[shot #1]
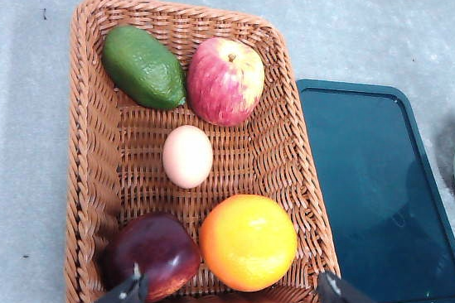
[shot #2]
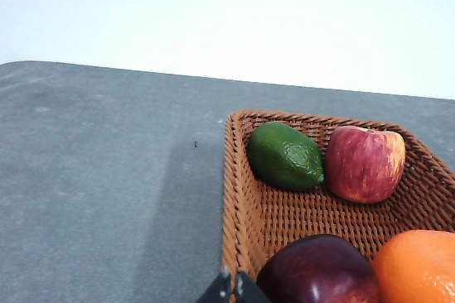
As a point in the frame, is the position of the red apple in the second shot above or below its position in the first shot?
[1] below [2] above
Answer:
[1]
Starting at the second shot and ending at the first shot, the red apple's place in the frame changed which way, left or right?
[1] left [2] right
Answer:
[1]
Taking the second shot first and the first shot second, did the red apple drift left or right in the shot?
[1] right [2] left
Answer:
[2]
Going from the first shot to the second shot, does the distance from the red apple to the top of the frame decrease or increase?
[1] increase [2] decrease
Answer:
[1]
